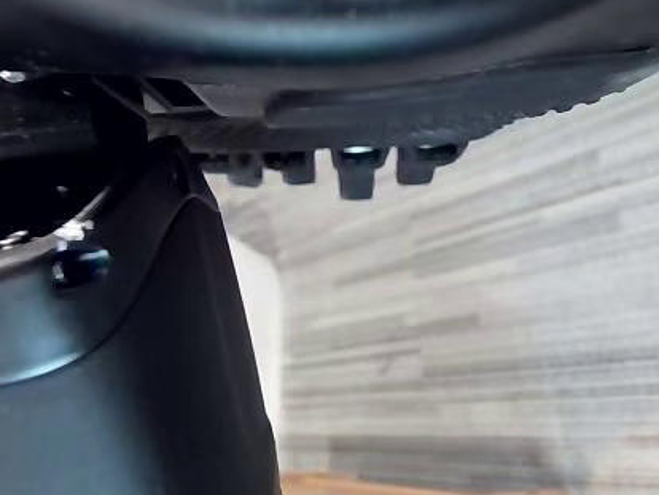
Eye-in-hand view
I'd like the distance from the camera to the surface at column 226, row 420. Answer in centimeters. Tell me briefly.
7.3 centimeters from the camera.
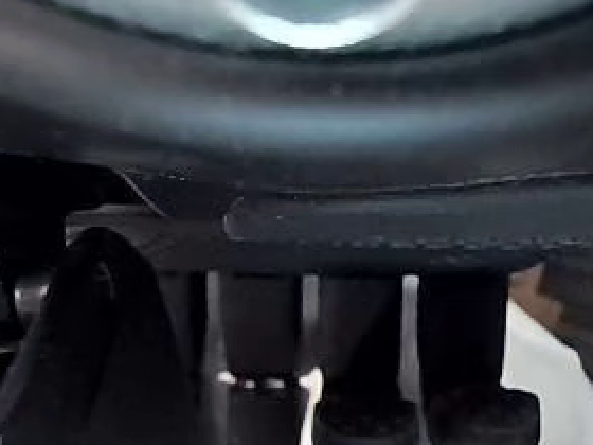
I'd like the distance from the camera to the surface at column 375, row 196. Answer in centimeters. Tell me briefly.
6.3 centimeters from the camera.
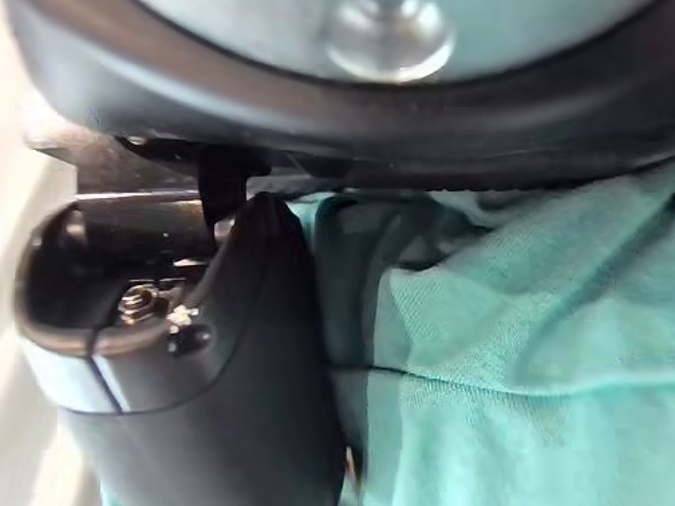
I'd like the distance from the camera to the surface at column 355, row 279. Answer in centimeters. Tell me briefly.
8.0 centimeters from the camera.
